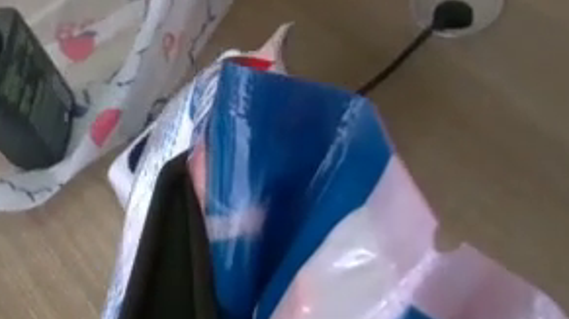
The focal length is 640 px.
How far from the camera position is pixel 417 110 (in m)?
0.421

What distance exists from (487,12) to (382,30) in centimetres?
6.4

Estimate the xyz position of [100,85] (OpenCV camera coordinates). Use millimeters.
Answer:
(-130, -53, 446)

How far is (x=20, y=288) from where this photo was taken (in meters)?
0.381

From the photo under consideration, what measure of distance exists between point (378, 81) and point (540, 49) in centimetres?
9.7

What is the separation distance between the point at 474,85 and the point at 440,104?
0.93 inches

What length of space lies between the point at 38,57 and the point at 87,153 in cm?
6.7

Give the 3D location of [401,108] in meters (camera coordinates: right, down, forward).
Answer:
(0.070, -0.031, 0.423)

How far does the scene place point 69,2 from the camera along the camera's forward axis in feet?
1.604

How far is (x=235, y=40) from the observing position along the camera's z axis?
45.9 cm

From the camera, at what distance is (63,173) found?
38.2 cm

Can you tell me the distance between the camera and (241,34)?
0.461 meters

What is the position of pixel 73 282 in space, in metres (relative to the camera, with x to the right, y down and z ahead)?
(-0.131, 0.077, 0.381)

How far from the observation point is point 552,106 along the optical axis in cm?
41.5

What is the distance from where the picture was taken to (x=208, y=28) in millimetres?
455

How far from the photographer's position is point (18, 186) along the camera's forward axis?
1.225 feet
